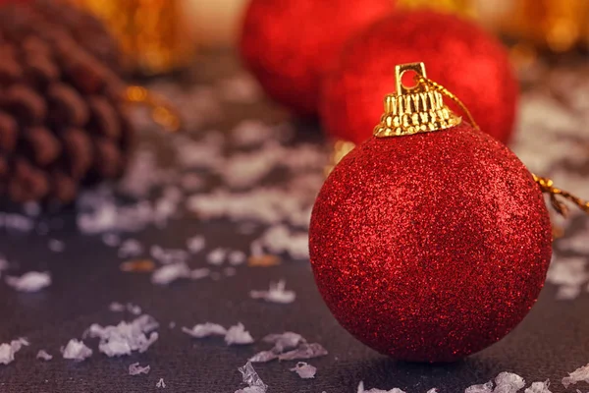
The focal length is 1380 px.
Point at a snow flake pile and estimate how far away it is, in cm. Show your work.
Pixel: (126, 336)
Opposite edges: (88, 336), (156, 332)
Span in pixels = √((156 - 88)² + (336 - 332)²) = 68 px
True span ≈ 1.8 cm
Depth = focal length × true span / span in pixels = 1380 × 1.8 / 68 = 36.5 cm
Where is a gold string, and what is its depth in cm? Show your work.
Pixel: (448, 94)
Opposite edges: (417, 74), (479, 127)
Span in pixels = √((479 - 417)² + (127 - 74)²) = 82 px
True span ≈ 2.0 cm
Depth = focal length × true span / span in pixels = 1380 × 2.0 / 82 = 33.7 cm
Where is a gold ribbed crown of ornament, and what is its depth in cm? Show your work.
Pixel: (415, 106)
Opposite edges: (374, 128), (448, 91)
Span in pixels = √((448 - 374)² + (128 - 91)²) = 83 px
True span ≈ 2.0 cm
Depth = focal length × true span / span in pixels = 1380 × 2.0 / 83 = 33.3 cm
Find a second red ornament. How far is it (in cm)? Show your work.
Pixel: (446, 66)
Opposite edges: (326, 80), (510, 68)
Span in pixels = √((510 - 326)² + (80 - 68)²) = 184 px
True span ≈ 5.9 cm
Depth = focal length × true span / span in pixels = 1380 × 5.9 / 184 = 44.3 cm
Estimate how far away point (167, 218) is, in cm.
46.1
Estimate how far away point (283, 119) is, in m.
0.59
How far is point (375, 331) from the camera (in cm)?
32.9
